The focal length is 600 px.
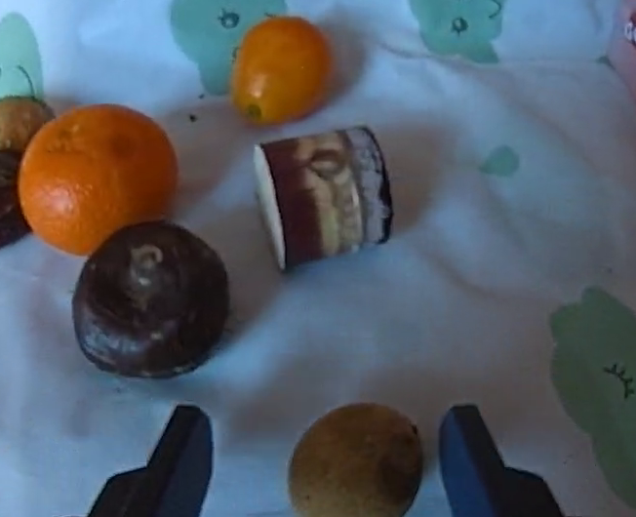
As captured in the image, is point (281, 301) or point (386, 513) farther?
point (281, 301)

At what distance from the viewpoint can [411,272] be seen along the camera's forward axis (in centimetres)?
16.0

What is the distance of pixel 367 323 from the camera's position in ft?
0.493

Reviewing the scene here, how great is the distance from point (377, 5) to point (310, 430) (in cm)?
17.1

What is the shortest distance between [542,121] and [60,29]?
7.15 inches

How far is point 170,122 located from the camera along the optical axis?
0.208 metres

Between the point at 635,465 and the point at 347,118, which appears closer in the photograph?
the point at 635,465

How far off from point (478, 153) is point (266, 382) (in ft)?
0.341

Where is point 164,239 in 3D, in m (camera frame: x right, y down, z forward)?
(-0.037, -0.005, 0.139)

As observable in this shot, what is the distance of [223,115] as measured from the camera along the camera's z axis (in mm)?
208

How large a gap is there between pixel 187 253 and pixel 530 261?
0.093 m

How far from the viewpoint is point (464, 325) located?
0.488ft

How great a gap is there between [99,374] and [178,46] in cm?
12.8

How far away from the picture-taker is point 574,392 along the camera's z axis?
0.135 metres

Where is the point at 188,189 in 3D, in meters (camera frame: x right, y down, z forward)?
(-0.040, -0.022, 0.184)

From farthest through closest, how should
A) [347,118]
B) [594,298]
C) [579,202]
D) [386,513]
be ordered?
[347,118] → [579,202] → [594,298] → [386,513]

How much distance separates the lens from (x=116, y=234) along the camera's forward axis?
141 millimetres

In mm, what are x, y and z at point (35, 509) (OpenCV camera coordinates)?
(-65, 58, 118)

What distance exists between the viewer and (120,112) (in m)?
0.159

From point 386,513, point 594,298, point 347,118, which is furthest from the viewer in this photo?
point 347,118

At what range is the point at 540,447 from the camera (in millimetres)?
126

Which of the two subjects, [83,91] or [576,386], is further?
[83,91]
